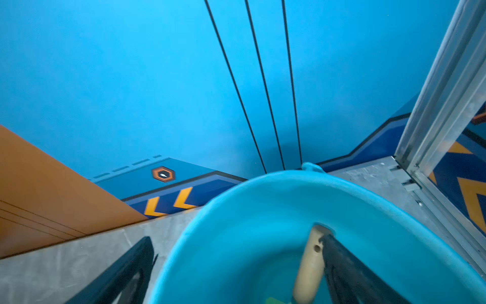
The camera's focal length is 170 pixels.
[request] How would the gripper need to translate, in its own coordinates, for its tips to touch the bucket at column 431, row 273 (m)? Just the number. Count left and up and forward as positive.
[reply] (-0.120, -0.025, +0.001)
